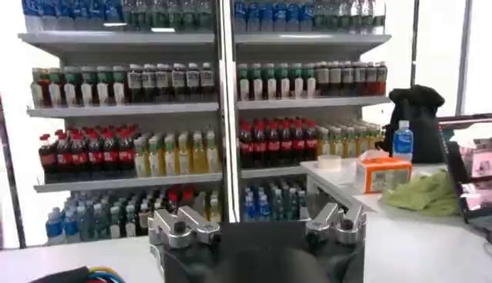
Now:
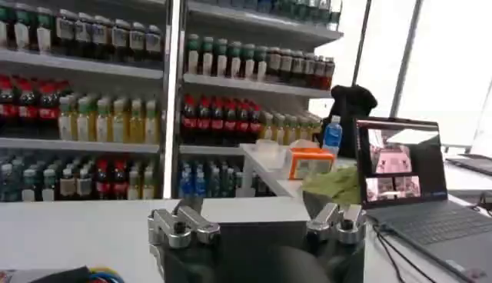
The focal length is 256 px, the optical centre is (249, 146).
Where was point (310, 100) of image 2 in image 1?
[363, 108]
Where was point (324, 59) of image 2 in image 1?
[374, 64]
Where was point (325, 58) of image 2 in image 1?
[375, 63]
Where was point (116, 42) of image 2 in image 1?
[175, 84]
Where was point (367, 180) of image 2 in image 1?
[464, 186]
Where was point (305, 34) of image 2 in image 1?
[350, 43]
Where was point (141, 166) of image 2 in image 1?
[206, 194]
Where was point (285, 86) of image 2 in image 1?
[337, 98]
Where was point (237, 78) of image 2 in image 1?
[287, 98]
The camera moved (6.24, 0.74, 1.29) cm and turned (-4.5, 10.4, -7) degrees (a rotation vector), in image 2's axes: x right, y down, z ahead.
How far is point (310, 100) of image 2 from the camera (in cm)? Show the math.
Match in image 1: (363, 108)
Lens distortion: small
With the camera's turn undone = (363, 108) rotated by (4.5, -10.4, 7) degrees = (317, 101)
Shift in x = 317 - 310 = 7 px, too small to triangulate
Depth by eye ≈ 183.7 cm
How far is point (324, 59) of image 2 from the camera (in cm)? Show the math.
Match in image 1: (374, 64)
Lens distortion: small
With the camera's turn undone = (374, 64) rotated by (4.5, -10.4, 7) degrees = (333, 61)
Shift in x = 333 - 324 = 9 px, too small to triangulate
Depth by eye ≈ 146.8 cm
